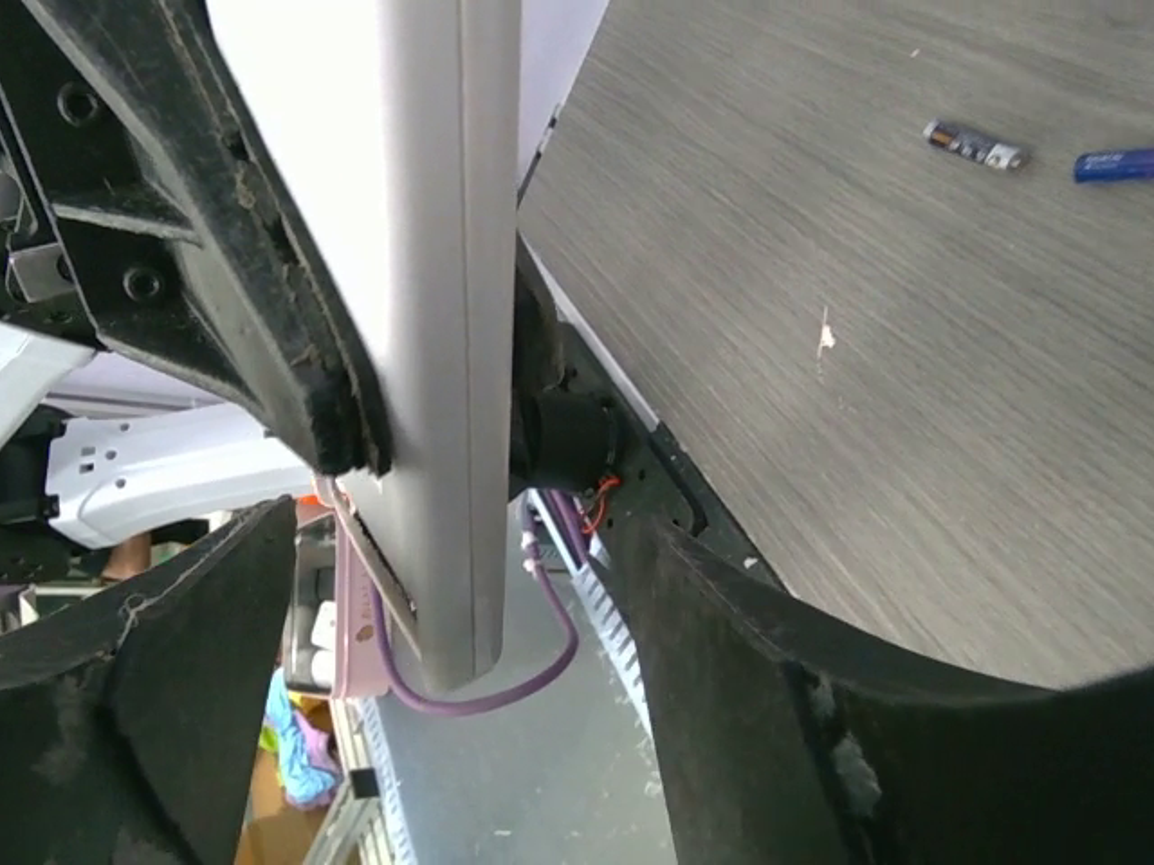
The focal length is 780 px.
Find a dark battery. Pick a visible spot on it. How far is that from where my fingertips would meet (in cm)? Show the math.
Where the fingertips would meet: at (457, 523), depth ≈ 14.9 cm
Dark battery: at (949, 136), depth ≈ 31.1 cm
Forward = object depth - fingertip depth = 31.1 - 14.9 = 16.2 cm
Right of the fingertips ≈ 19.4 cm
Down from the fingertips ≈ -13.7 cm
Total distance = √(forward² + right² + down²) = √(16.2² + 19.4² + (-13.7)²) = 28.7 cm
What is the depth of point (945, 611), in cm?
30.3
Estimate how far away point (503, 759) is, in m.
0.568
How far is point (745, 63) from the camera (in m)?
0.427
